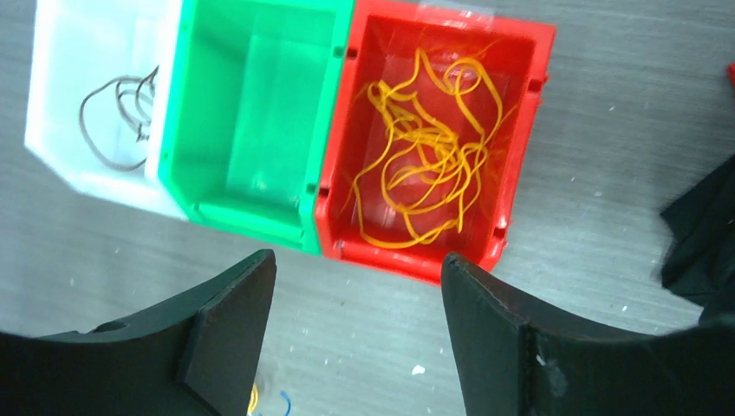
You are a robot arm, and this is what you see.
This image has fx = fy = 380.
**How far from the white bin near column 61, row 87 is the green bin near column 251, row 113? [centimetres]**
14.8 centimeters.

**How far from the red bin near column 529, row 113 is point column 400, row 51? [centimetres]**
11.2 centimeters.

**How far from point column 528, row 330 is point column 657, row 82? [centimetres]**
29.4 centimeters.

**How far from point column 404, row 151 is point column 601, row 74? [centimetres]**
15.7 centimeters.

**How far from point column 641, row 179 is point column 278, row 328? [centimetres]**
32.5 centimeters.

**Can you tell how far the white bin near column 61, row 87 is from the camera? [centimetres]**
29.7 centimeters.

